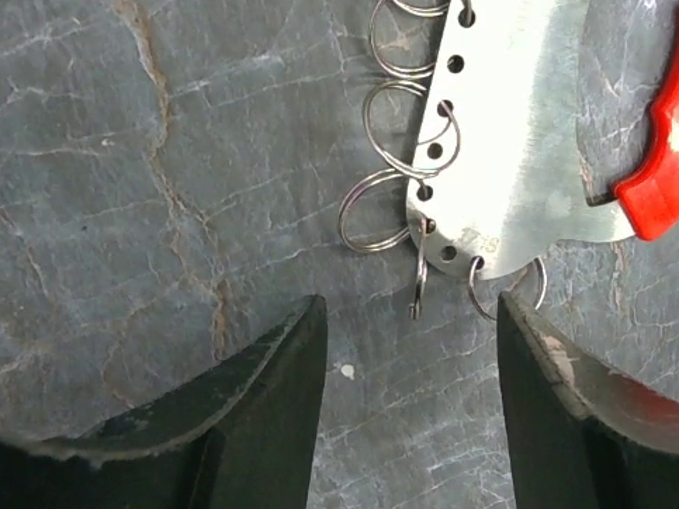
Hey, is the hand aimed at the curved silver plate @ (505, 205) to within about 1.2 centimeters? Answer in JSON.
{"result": false}
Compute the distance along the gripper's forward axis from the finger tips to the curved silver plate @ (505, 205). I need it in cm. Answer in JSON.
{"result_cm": 2}
